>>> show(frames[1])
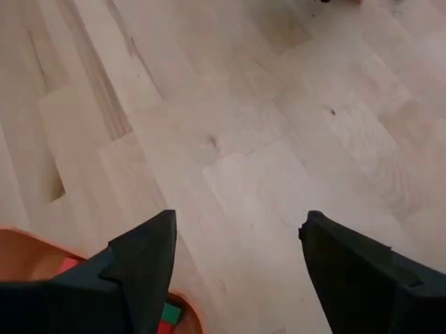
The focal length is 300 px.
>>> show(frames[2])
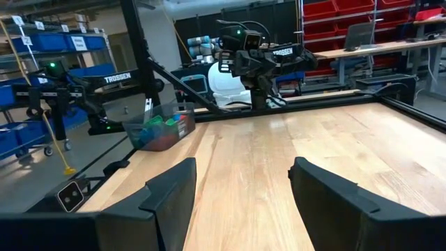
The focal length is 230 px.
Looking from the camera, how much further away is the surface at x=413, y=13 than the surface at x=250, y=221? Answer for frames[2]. 2.897 m
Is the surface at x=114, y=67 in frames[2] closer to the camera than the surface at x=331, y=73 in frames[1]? nope
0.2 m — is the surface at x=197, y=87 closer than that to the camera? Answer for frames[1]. nope
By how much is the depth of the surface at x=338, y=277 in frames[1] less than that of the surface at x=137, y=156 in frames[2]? 0.521 m
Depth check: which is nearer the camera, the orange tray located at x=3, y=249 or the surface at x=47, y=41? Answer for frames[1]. the orange tray located at x=3, y=249
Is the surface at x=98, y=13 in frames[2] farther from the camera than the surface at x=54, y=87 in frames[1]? yep
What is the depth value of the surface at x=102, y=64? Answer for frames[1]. 0.368 m
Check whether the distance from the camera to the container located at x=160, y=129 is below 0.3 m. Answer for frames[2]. nope
